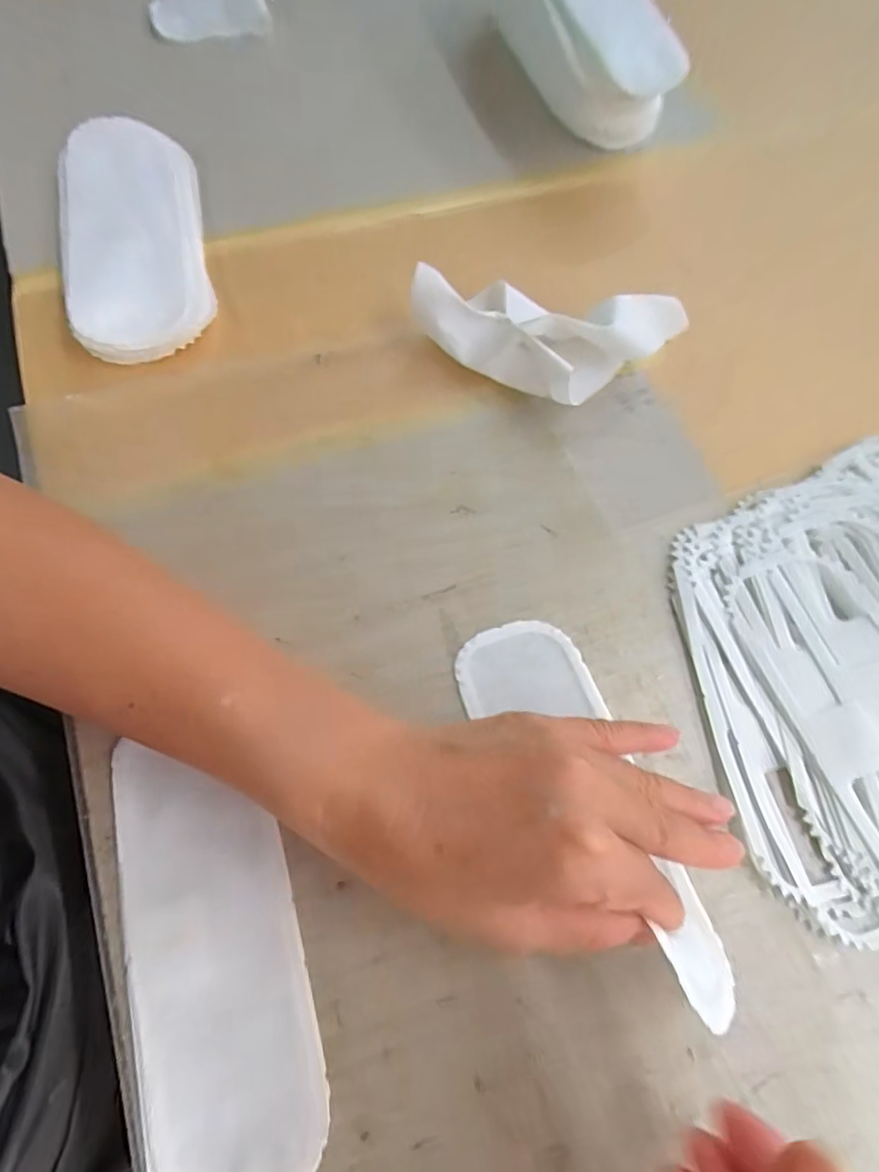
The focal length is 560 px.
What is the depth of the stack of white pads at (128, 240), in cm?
36.2
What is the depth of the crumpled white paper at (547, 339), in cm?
33.9
